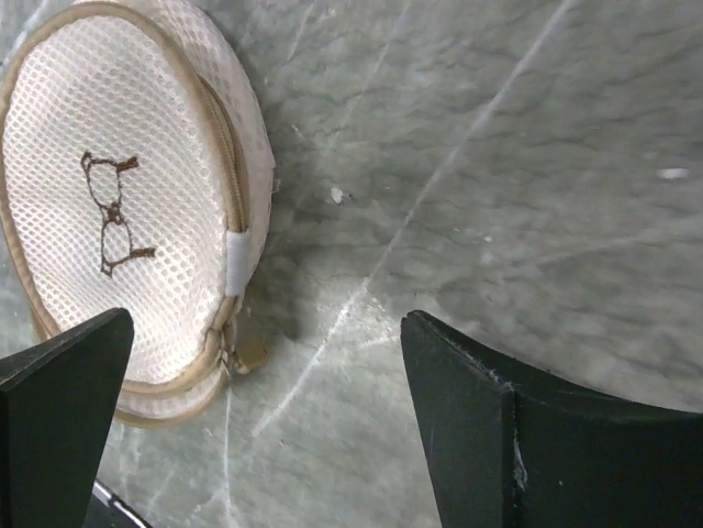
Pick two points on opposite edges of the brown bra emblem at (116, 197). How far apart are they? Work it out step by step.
Actual size ≈ 4.3 cm
Edges: (109, 160), (128, 259)
Size in pixels = √((128 - 109)² + (259 - 160)²) = 101 px
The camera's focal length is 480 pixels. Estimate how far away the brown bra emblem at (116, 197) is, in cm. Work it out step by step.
Depth = focal length × actual size / size in pixels = 480 × 4.3 / 101 = 20.4 cm
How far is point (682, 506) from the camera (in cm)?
4.9
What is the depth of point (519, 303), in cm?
14.8
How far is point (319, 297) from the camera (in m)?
0.19
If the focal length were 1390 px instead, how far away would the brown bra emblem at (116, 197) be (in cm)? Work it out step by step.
Depth = focal length × actual size / size in pixels = 1390 × 4.3 / 101 = 59.2 cm
